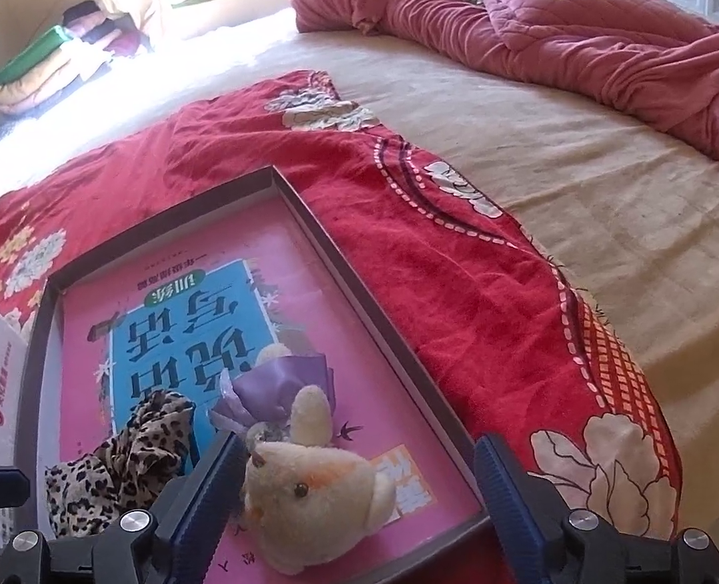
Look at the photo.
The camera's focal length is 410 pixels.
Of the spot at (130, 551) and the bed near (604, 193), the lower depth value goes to the spot at (130, 551).
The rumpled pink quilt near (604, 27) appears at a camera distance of 16.7 in.
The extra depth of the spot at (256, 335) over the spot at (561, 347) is 1.7 in.
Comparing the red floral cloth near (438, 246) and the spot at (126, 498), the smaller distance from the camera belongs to the spot at (126, 498).
